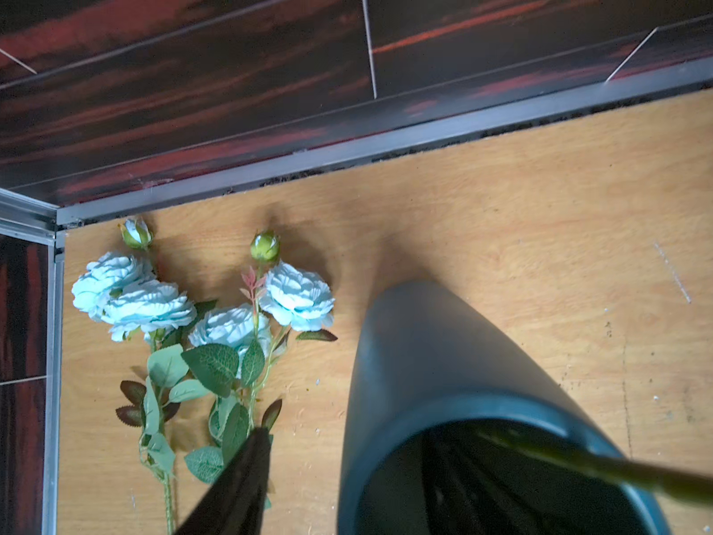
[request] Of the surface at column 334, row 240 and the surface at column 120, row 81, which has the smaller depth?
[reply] the surface at column 120, row 81
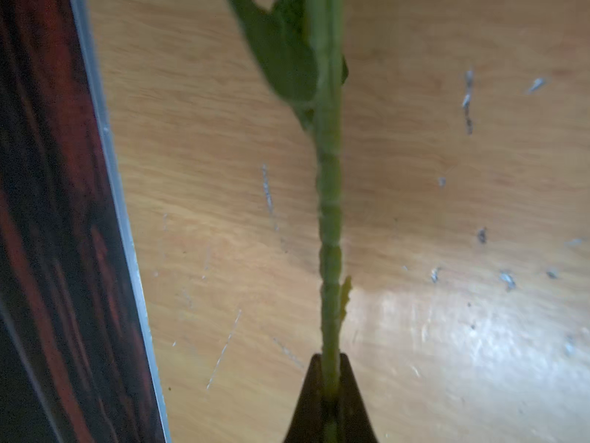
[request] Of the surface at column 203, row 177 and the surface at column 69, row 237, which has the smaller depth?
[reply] the surface at column 203, row 177
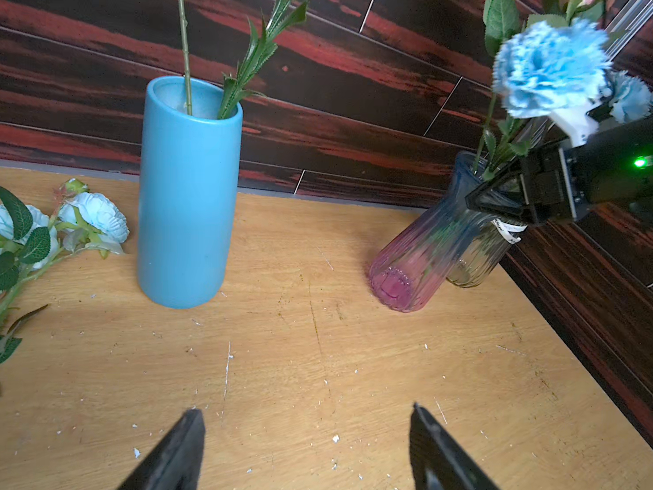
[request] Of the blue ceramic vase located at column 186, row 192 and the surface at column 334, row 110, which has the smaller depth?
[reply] the blue ceramic vase located at column 186, row 192
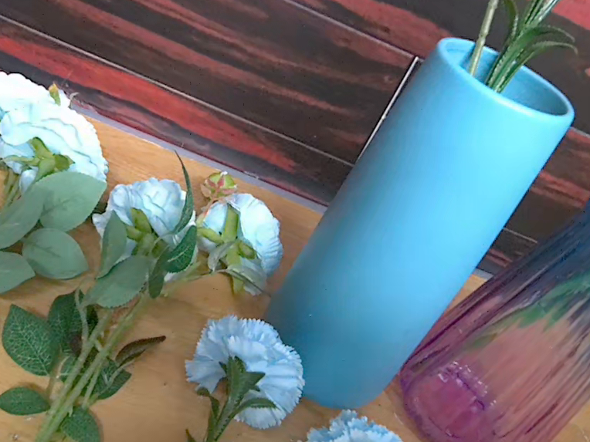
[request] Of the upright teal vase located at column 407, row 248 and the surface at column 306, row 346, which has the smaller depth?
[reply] the upright teal vase located at column 407, row 248
